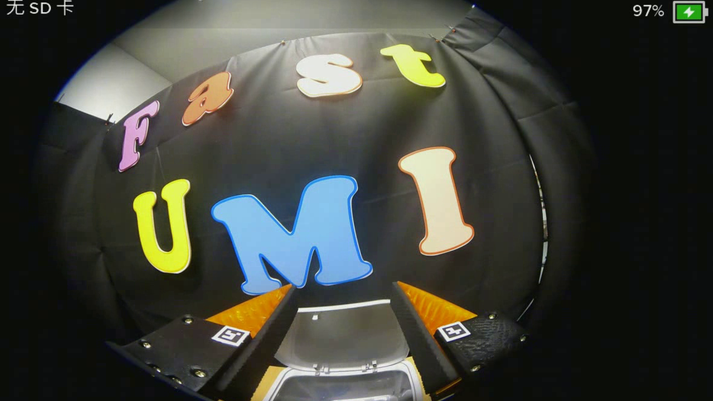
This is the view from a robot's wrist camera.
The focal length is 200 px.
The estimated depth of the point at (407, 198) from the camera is 0.462 m.
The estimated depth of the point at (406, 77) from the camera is 0.490 m.
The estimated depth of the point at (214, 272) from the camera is 0.370 m.
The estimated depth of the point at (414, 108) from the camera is 0.487 m.
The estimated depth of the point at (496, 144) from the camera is 0.480 m.
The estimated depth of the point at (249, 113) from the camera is 0.413 m.
